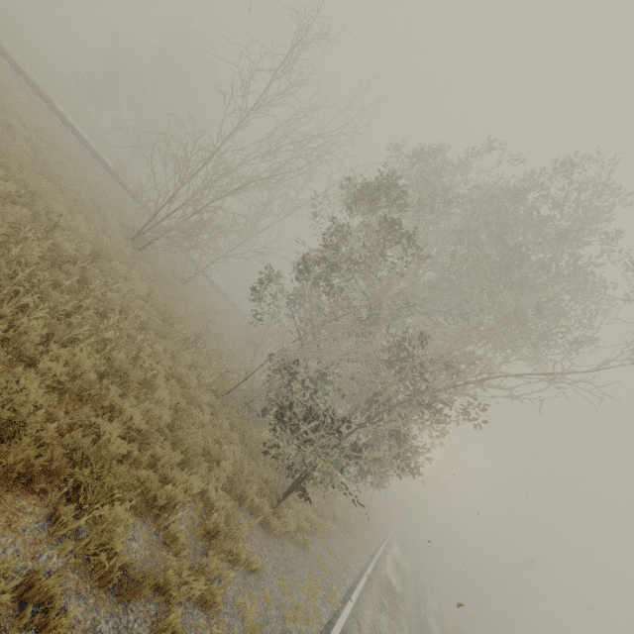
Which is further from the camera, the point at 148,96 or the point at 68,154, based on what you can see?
the point at 148,96

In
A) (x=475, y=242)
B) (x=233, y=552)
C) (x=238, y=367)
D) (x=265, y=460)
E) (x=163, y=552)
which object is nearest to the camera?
(x=163, y=552)

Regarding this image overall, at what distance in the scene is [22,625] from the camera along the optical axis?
2855mm

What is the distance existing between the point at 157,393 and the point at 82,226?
709 centimetres

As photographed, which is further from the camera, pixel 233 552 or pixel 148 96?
pixel 148 96

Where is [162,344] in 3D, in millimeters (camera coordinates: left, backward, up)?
(4863, -10008, -860)

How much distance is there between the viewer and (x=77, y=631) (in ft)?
10.3

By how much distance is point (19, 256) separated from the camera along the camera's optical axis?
6152 mm

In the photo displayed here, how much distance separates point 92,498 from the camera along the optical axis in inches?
167

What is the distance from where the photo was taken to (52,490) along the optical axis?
4176mm

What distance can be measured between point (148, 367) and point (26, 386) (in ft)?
15.1

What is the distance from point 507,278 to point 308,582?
38.5ft

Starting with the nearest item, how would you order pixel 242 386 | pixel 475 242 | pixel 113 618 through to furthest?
pixel 113 618, pixel 475 242, pixel 242 386

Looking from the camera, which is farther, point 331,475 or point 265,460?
point 265,460

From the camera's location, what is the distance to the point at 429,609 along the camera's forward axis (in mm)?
21609

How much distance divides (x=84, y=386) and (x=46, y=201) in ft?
22.7

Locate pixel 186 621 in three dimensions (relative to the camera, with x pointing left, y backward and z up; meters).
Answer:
(1.86, -4.52, -4.34)

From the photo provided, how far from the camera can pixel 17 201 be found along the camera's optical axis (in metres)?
8.44

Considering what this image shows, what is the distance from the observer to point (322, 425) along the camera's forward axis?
9836 millimetres

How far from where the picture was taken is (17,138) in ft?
36.9

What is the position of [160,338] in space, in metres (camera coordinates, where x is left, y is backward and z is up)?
(4.92, -10.00, -0.67)
